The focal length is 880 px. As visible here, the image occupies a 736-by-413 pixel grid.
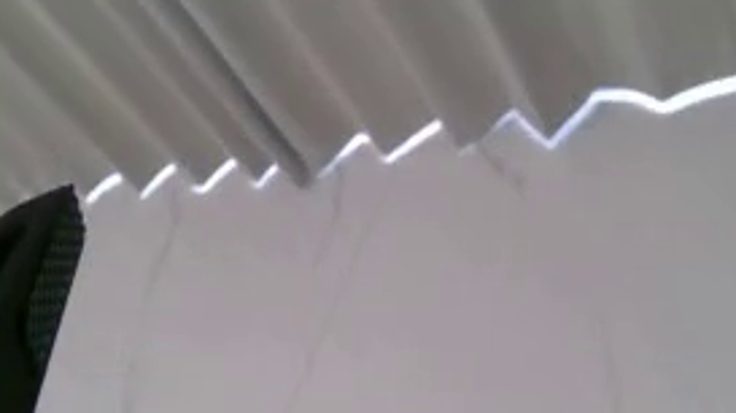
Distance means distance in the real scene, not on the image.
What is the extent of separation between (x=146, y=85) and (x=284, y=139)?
31.9 cm

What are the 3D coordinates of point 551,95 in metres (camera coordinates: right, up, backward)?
(0.312, 0.189, -1.510)

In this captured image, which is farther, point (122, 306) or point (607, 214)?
point (122, 306)

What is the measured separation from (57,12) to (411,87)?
0.730 metres

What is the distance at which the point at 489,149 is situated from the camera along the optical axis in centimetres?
161.4

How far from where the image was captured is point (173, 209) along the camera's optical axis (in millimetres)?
2030

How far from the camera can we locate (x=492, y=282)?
4.567ft

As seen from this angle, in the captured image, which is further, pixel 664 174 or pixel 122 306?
pixel 122 306

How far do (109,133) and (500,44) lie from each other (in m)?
1.008

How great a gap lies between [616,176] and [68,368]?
3.799 feet

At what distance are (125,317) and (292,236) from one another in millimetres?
417

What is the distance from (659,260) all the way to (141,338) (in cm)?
102.8

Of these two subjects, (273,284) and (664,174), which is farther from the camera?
(273,284)

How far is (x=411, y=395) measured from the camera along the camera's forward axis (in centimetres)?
131.9

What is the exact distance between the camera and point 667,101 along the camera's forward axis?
1452 mm

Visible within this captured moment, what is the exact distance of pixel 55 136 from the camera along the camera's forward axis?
208.3 centimetres

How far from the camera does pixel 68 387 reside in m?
1.752

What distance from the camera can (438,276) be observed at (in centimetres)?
145.9

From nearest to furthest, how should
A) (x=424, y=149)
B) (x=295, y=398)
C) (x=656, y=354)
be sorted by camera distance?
(x=656, y=354)
(x=295, y=398)
(x=424, y=149)

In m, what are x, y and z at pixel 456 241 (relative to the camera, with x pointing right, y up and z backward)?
(0.149, -0.061, -1.492)

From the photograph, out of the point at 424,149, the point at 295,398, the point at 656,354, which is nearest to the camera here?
the point at 656,354

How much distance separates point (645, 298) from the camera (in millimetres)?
1230

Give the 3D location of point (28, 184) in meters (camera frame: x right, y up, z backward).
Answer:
(-0.889, 0.055, -2.242)
